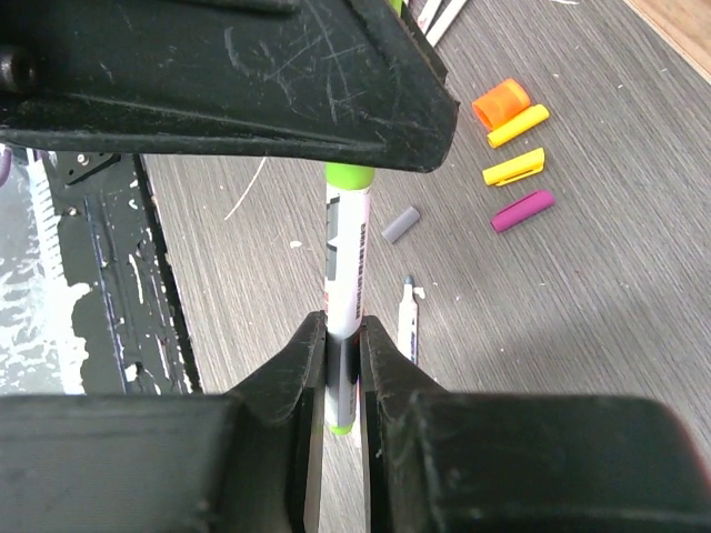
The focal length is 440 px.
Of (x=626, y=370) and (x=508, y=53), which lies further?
(x=508, y=53)

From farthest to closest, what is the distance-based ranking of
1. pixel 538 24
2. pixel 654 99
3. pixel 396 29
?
pixel 538 24 > pixel 654 99 > pixel 396 29

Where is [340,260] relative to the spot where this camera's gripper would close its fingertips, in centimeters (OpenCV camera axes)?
(0.0, -2.1, -4.4)

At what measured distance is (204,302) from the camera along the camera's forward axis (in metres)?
0.366

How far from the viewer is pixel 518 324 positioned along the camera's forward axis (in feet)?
0.946

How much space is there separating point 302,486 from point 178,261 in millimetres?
351

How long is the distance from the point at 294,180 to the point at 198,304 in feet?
0.434

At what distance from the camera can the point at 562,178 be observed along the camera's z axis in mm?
297

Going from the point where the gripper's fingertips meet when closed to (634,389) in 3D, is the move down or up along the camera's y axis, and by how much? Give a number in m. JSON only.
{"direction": "down", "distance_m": 0.053}

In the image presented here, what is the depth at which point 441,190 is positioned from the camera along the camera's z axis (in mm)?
321

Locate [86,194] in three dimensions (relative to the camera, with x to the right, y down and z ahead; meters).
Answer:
(-0.261, -0.076, 0.428)

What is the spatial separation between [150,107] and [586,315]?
11.04 inches

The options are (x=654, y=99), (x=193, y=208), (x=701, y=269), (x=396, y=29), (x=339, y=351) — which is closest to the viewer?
(x=396, y=29)

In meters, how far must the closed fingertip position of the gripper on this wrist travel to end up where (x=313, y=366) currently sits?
0.054

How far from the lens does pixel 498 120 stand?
0.306m

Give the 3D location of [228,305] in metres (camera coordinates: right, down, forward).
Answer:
(-0.099, 0.028, 0.358)

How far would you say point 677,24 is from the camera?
278 millimetres

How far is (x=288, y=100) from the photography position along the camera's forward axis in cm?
7.5

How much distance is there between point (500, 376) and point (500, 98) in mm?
193

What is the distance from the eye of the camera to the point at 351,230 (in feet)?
0.330

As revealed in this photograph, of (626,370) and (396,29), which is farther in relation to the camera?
(626,370)

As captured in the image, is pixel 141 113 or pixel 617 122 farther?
pixel 617 122

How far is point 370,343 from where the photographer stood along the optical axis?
0.112 meters

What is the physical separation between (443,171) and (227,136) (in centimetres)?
26.9

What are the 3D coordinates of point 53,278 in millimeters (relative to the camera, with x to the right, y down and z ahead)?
(-287, 6, 420)

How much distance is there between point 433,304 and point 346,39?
0.252 metres

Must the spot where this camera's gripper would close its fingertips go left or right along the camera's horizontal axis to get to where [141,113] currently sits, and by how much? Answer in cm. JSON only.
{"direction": "left", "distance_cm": 3.3}
